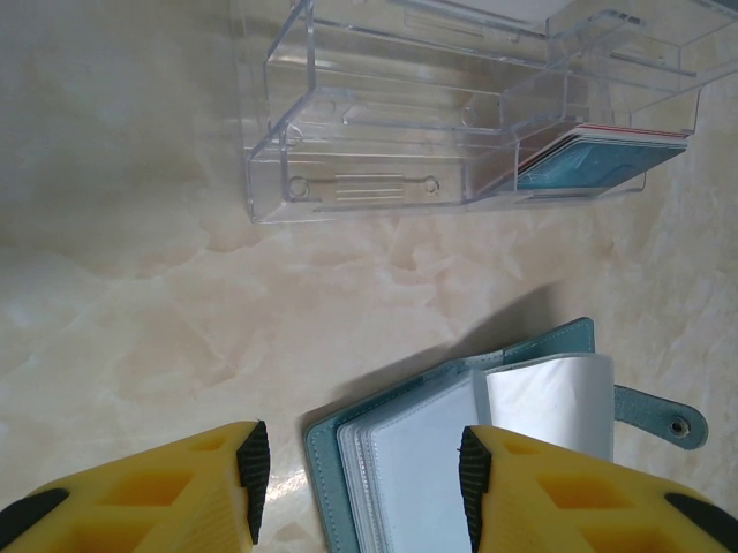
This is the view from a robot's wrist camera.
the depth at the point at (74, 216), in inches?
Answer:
5.1 in.
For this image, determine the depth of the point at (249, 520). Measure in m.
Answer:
0.081 m.
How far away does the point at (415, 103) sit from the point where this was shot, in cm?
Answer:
18.9 cm.
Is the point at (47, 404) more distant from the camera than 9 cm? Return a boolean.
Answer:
True
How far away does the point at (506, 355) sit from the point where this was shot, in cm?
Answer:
20.9 cm.
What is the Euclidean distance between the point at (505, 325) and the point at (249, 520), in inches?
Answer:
6.9 in.
